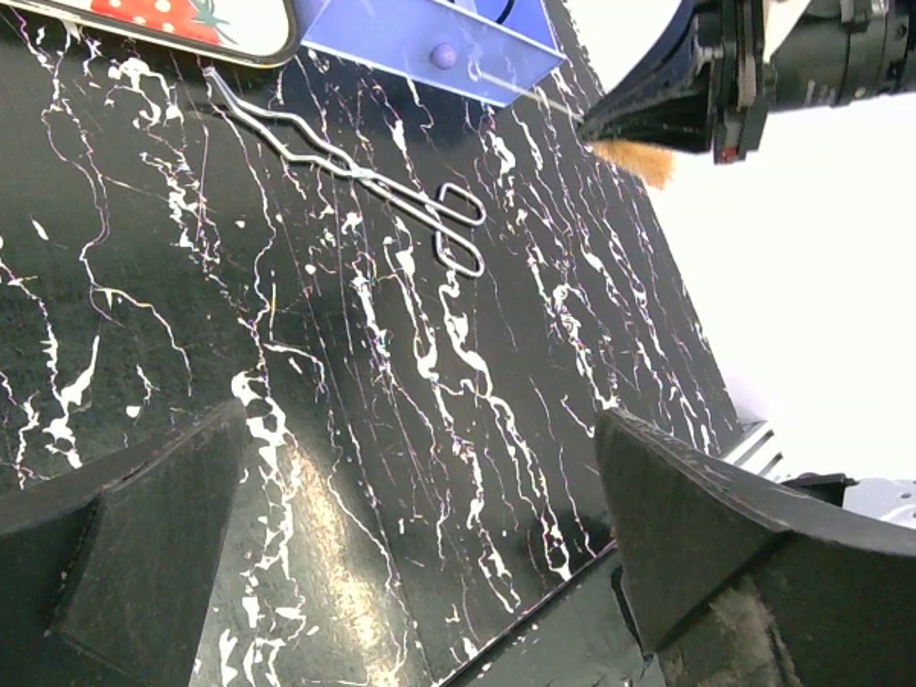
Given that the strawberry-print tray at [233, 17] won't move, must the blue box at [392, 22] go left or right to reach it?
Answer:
left
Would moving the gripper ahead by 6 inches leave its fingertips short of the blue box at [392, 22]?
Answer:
yes
